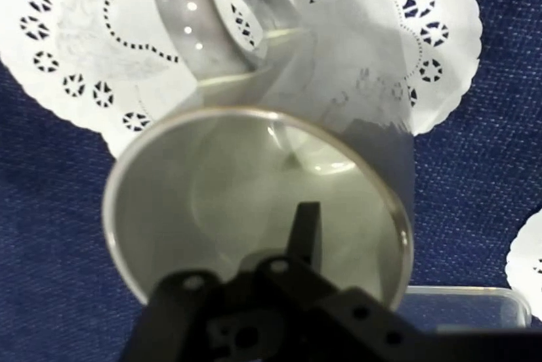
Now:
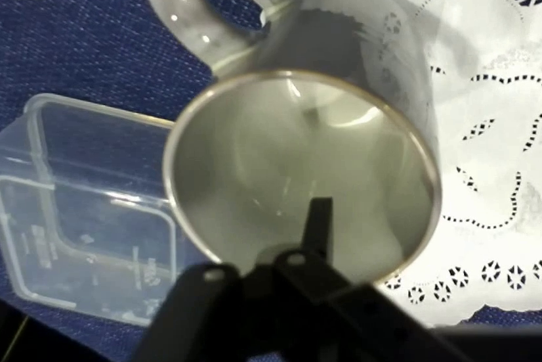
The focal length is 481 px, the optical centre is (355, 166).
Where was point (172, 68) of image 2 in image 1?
[458, 239]
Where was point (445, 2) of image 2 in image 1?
out of view
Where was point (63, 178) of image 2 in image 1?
out of view
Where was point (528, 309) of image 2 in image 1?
out of view
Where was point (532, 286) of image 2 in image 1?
out of view
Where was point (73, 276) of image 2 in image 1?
out of view
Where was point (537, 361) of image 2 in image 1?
on the gripper
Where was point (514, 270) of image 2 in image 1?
out of view
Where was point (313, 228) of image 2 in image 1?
on the gripper
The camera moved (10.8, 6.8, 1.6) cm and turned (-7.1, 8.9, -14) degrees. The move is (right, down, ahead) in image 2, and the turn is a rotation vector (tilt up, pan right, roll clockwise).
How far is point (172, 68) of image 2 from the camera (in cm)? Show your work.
Same point in image 1: (458, 239)
Lens distortion: small
Without the rotation = (458, 239) rotated by (7.1, -8.9, 14) degrees = (369, 192)
Shift in x = 369 − 172 = 197 px
Pixels from centre = 369 − 355 = 14 px
Depth = (focal length × move right − pixels from centre × move ahead) / shift = (481 × 10.8 − 14 × 1.6) / 197 = (5194.8 − 22.4) / 197 = 5172.4 / 197 = 26.3 cm
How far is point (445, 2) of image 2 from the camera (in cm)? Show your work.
Same point in image 1: out of view, so can't triangulate
Depth by eye ≈ 22.9 cm
